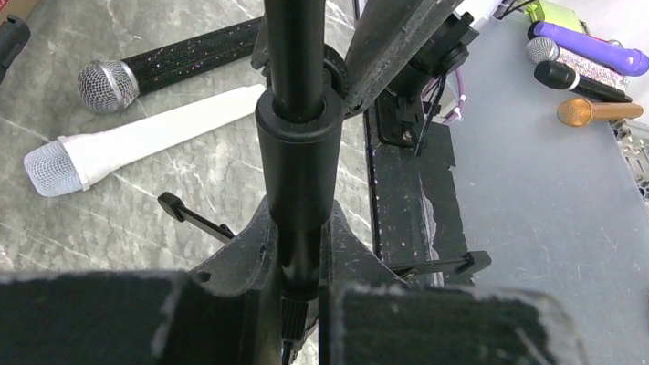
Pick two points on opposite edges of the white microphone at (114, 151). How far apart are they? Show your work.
Actual size ≈ 19.9 cm
Edge pixels: (29, 175), (242, 117)
Size in the image = sqrt((242 - 29)^2 + (175 - 117)^2) = 221 px
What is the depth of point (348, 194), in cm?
44.8
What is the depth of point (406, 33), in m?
0.10
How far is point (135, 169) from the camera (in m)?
0.38
